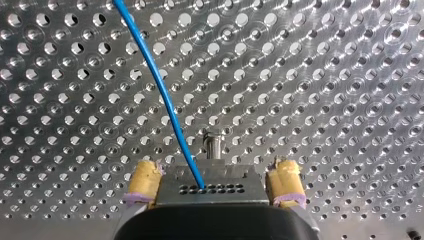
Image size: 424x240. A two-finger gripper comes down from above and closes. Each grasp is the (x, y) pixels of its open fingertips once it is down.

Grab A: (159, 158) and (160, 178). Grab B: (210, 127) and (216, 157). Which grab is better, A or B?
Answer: B

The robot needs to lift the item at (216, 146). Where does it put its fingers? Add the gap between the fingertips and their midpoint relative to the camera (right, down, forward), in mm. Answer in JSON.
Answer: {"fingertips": [[194, 142], [233, 142]], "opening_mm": 33, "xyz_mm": [0, 12, 253]}

